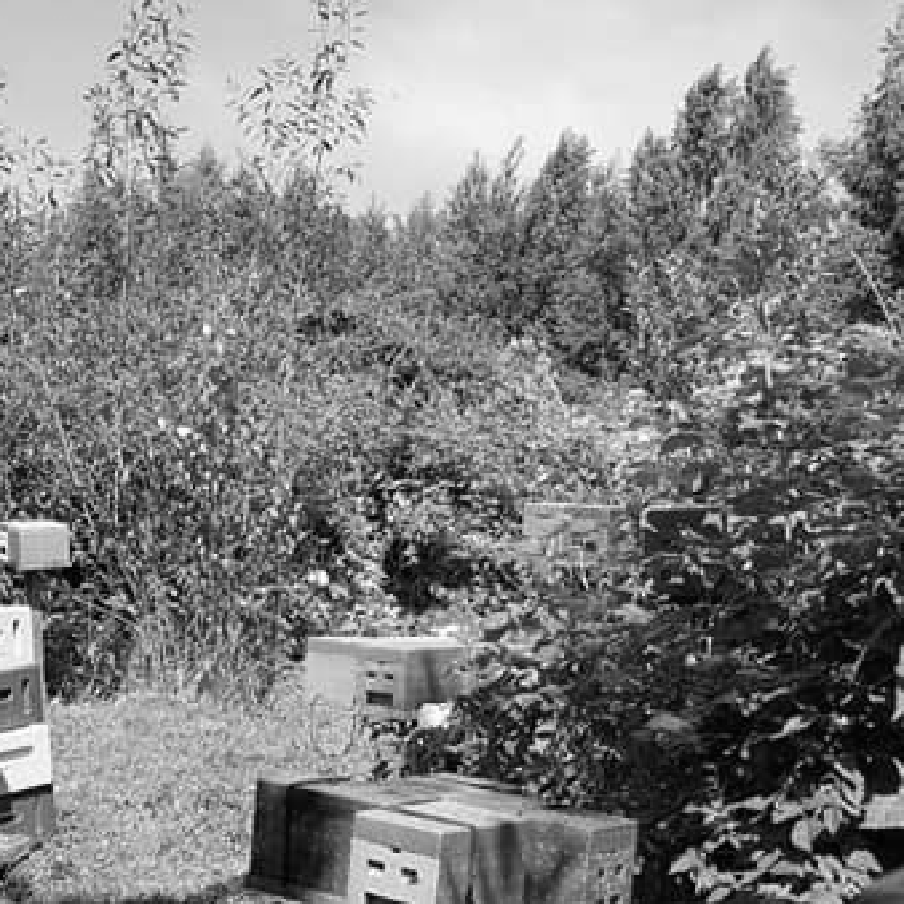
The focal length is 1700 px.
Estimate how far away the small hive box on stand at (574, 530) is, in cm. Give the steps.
Edge pixels: (519, 532), (624, 535)
Actual size ≈ 31.4 cm
Size in pixels = √((624 - 519)² + (535 - 532)²) = 105 px
Distance = focal length × actual size / size in pixels = 1700 × 31.4 / 105 = 508.4 cm
